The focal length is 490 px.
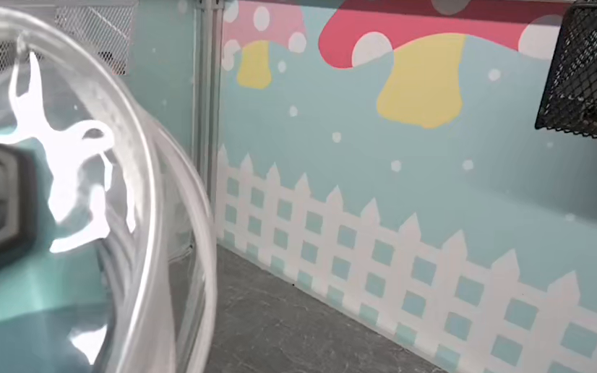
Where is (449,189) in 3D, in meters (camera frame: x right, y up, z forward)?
(0.179, -0.009, 0.656)

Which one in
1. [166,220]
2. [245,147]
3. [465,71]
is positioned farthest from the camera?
[245,147]

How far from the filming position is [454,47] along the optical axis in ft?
2.054

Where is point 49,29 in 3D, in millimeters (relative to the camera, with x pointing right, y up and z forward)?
(-47, 27, 87)

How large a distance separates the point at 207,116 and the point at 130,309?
81.7 cm

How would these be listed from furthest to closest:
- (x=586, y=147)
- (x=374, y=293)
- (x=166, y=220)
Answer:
(x=374, y=293) → (x=586, y=147) → (x=166, y=220)

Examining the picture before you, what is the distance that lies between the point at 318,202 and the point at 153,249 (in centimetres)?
70.7

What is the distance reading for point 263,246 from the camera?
0.876 meters

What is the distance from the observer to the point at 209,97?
2.818 feet

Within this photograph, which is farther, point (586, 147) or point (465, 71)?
point (465, 71)

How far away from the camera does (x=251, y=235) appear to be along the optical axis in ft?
2.905

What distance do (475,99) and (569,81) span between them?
221 millimetres

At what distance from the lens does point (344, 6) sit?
70.2cm

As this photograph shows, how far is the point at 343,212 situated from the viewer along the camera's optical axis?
29.81 inches

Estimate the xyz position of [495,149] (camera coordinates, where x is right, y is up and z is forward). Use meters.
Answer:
(0.215, 0.034, 0.616)

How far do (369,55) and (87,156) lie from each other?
2.095 ft

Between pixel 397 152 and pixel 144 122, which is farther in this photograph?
pixel 397 152

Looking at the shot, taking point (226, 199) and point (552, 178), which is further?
point (226, 199)

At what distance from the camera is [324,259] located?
2.604ft

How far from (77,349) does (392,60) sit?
640mm

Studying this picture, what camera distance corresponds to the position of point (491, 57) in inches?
23.79

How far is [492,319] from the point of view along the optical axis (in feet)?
2.128
